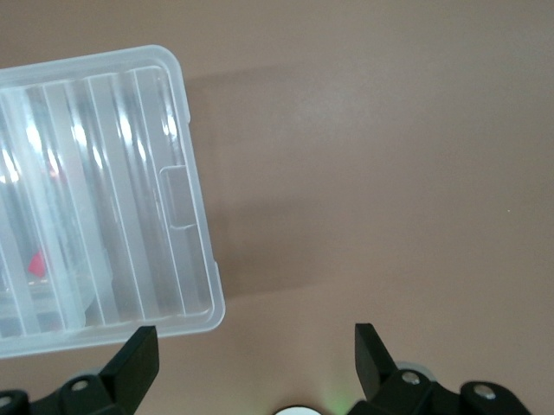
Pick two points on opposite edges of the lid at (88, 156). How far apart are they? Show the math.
True size ≈ 40.8 cm
Opposite edges: (76, 57), (113, 341)
Apparent size = √((113 − 76)² + (341 − 57)²) = 286 px
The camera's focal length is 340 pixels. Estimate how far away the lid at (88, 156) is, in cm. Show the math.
Distance = focal length × true size ÷ apparent size = 340 × 40.8 ÷ 286 = 48.5 cm
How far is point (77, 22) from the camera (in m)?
0.579
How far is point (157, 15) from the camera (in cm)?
57.8
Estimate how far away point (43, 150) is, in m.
0.473
